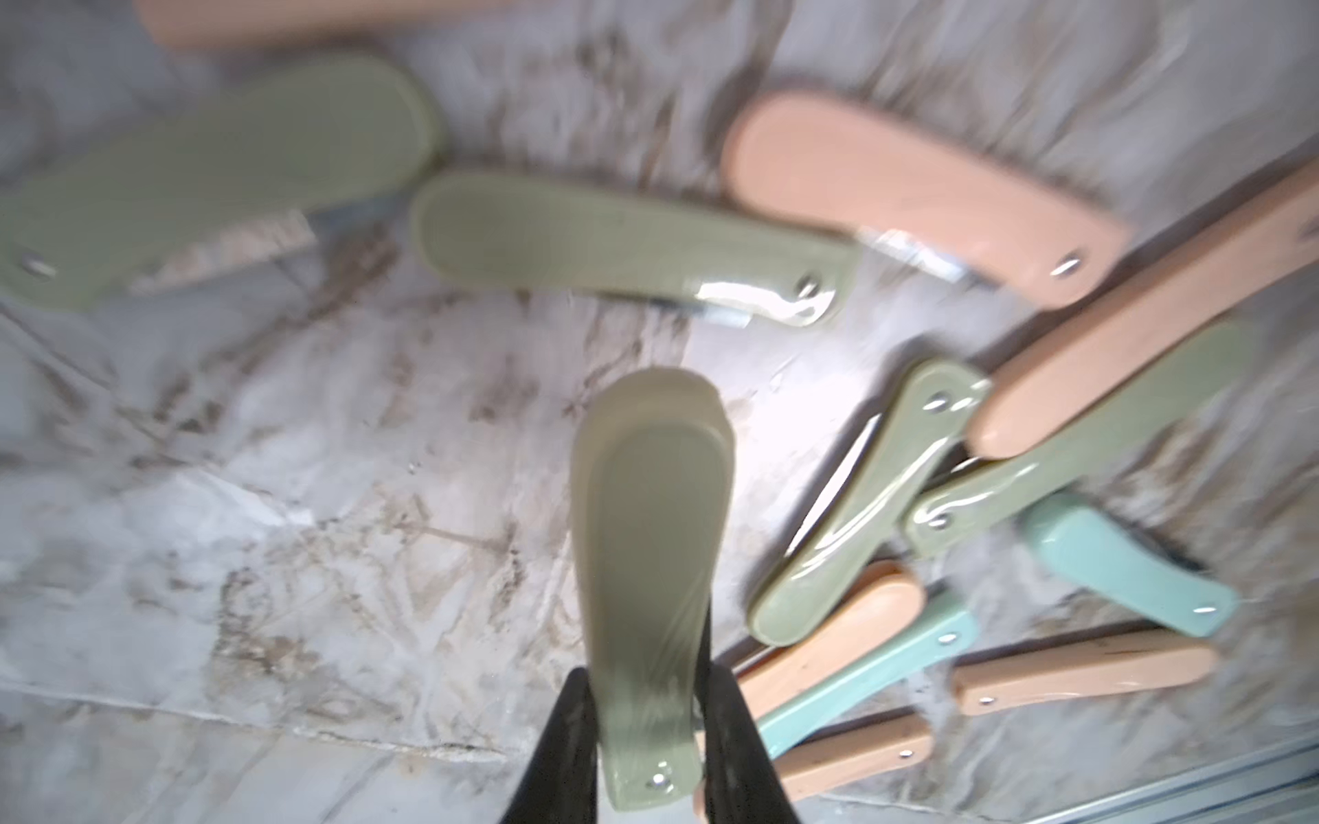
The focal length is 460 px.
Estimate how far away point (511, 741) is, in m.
0.178
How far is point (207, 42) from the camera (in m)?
0.087
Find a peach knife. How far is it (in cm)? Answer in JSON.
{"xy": [1106, 327], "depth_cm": 12.0}
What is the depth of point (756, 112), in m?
0.096
